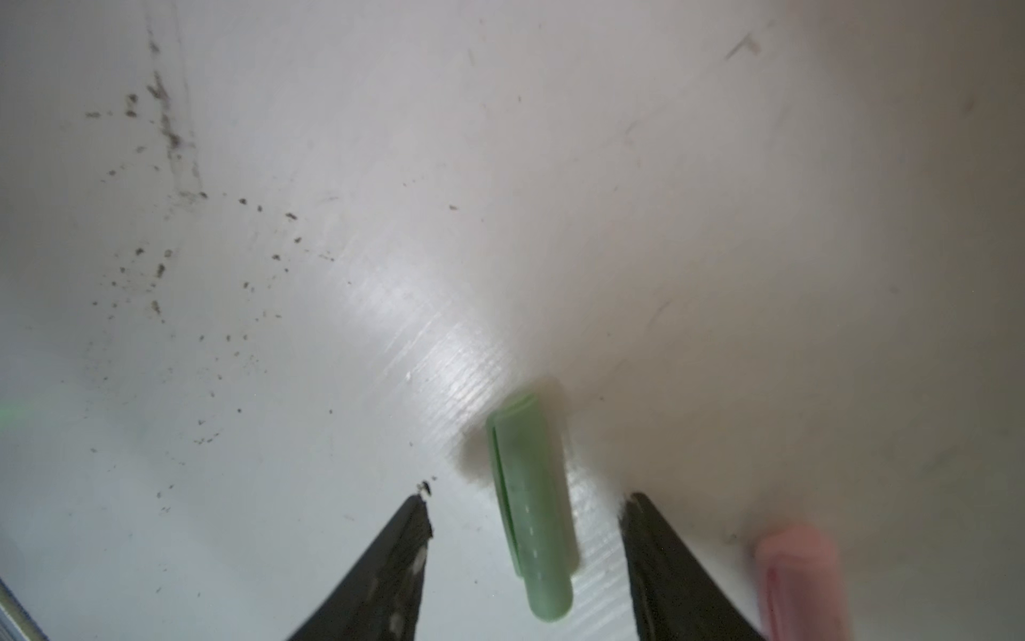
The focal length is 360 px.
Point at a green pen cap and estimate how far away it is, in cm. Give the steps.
Pixel: (518, 425)
Opposite edges: (501, 514), (559, 503)
Apparent size = sqrt((559 - 501)**2 + (514 - 503)**2) = 59 px
Physical size ~ 1.7 cm
Depth = focal length * physical size / apparent size = 360 * 1.7 / 59 = 10.4 cm
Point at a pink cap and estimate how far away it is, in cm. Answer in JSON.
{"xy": [802, 604], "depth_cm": 8.6}
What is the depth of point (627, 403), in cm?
9.4
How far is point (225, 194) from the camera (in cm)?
11.1
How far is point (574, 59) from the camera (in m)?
0.081
